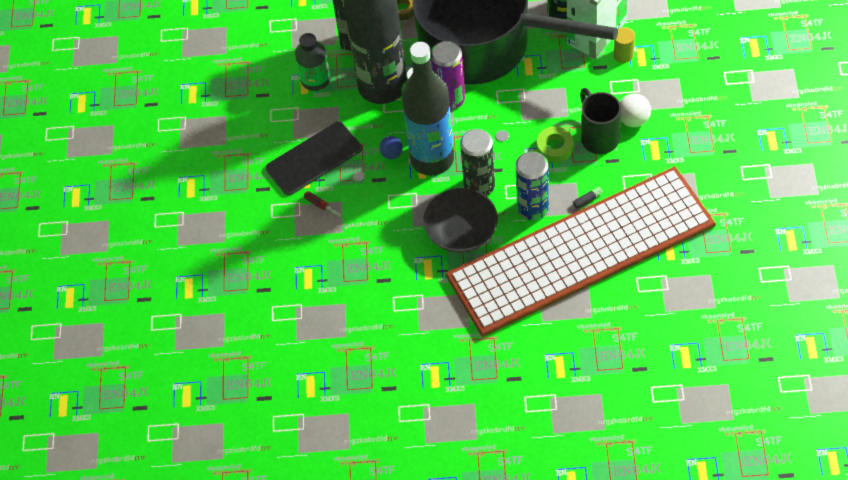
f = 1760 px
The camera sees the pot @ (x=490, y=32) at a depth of 313cm.
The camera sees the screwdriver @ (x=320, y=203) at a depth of 296cm.
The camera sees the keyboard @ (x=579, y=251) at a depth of 287cm.
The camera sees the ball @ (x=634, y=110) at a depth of 297cm.
